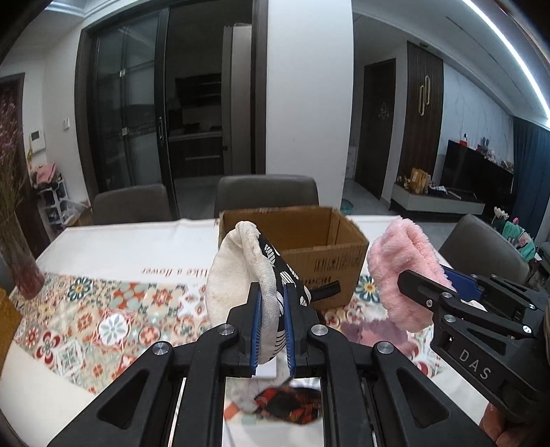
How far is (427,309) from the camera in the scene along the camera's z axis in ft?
0.39

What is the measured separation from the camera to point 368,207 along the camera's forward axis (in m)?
2.62

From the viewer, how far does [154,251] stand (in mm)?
534

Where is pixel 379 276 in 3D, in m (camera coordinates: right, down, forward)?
(0.083, 0.041, 0.152)

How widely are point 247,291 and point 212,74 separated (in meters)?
3.66

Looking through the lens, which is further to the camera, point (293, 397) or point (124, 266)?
point (124, 266)

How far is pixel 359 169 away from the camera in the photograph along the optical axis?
3427 mm

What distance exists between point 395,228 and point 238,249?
11.7 cm

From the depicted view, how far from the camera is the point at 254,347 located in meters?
0.07

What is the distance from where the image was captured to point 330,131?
1362mm

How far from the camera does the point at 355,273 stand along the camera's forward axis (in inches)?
13.18

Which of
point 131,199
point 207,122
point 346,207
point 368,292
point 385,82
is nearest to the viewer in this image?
point 368,292

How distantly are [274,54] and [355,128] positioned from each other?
271.0cm

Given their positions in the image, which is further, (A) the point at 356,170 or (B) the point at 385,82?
(A) the point at 356,170

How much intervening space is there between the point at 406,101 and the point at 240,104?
200.5cm

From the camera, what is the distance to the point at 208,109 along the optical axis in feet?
10.00

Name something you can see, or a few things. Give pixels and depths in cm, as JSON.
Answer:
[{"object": "pink cloth", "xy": [400, 270], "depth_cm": 13.8}, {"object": "patterned tile runner", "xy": [100, 311], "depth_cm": 32.5}, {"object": "oven mitt", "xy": [236, 277], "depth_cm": 13.0}, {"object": "open cardboard box", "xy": [330, 249], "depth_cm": 29.7}]

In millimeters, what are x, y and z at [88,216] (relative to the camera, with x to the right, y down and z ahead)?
(-1621, -92, 1338)
